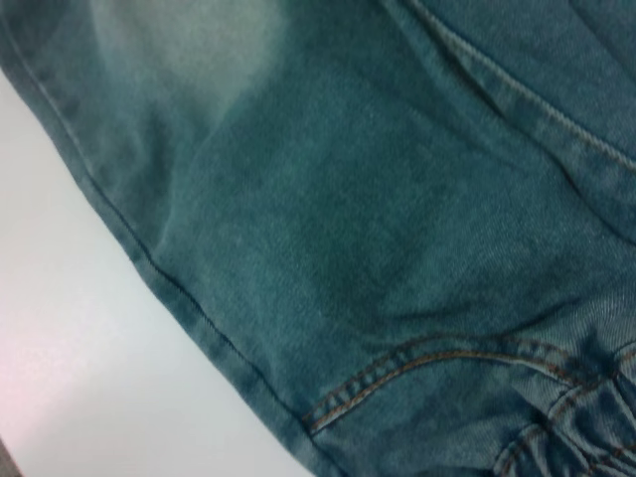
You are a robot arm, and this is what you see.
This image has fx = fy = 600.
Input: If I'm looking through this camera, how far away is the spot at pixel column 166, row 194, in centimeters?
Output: 30.2 centimeters
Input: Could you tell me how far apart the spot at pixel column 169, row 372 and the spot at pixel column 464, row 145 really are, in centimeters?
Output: 17.0 centimeters
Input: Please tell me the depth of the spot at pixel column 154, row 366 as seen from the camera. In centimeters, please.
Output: 28.9 centimeters
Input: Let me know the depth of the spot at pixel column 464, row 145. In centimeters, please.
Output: 25.3 centimeters
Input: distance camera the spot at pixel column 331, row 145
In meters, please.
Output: 0.273 meters
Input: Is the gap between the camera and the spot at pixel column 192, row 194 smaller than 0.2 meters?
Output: No
